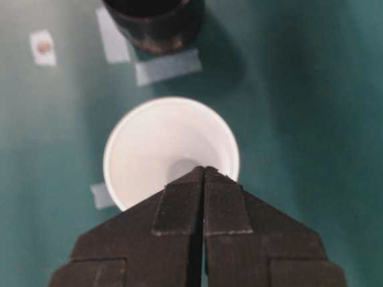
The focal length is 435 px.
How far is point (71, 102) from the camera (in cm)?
34.1
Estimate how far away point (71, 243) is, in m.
0.324
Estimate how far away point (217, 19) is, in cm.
34.8
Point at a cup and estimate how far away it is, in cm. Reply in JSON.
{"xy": [161, 148], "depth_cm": 30.6}
